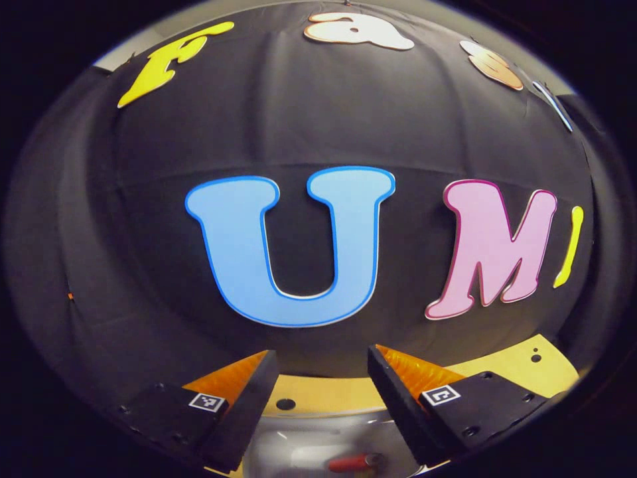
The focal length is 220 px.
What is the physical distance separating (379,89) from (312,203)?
260 millimetres

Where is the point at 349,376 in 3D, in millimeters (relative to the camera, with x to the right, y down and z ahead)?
(83, 418, 456)

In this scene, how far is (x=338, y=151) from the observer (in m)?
0.293

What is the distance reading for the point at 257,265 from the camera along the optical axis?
334mm

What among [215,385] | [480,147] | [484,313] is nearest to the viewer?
[215,385]

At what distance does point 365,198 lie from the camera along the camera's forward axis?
310mm

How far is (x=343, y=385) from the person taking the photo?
19.16 inches

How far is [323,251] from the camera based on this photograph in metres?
0.333

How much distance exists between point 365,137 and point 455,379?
33.9 cm

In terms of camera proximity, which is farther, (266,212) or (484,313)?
(484,313)

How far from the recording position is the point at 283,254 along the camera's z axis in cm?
33.2

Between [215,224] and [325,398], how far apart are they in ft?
1.941

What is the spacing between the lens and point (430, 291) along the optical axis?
35.9 cm

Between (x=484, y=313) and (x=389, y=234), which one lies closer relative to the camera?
(x=389, y=234)

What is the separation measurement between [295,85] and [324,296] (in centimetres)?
41.2

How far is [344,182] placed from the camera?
30.3cm

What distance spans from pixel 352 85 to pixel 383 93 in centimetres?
5.4

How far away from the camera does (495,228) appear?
0.996 feet

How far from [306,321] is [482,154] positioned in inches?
19.50

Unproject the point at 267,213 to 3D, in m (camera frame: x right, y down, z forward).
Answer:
(-0.078, -0.044, 0.314)

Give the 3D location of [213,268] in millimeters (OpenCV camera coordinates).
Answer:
(-183, 57, 333)

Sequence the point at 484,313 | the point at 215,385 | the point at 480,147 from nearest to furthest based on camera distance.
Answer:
the point at 215,385 → the point at 480,147 → the point at 484,313

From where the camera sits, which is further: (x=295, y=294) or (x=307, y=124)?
(x=295, y=294)
